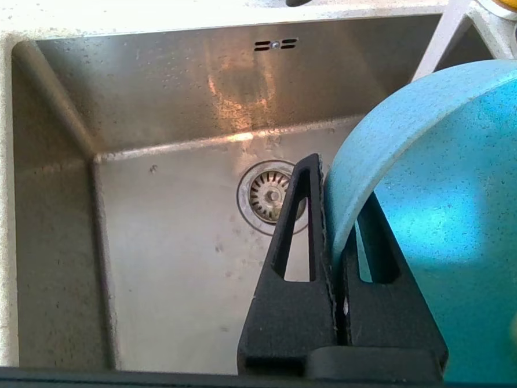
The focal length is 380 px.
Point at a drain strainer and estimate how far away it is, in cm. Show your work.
Position in the image: (264, 182)
Endpoints: (251, 225), (271, 161)
Apparent size = √((271 − 251)² + (225 − 161)²) = 67 px
Real size ≈ 9.2 cm
Depth = focal length × real size ÷ apparent size = 380 × 9.2 ÷ 67 = 52.2 cm
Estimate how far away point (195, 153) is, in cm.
49.6
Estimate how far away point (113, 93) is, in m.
0.39
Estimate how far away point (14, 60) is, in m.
0.32
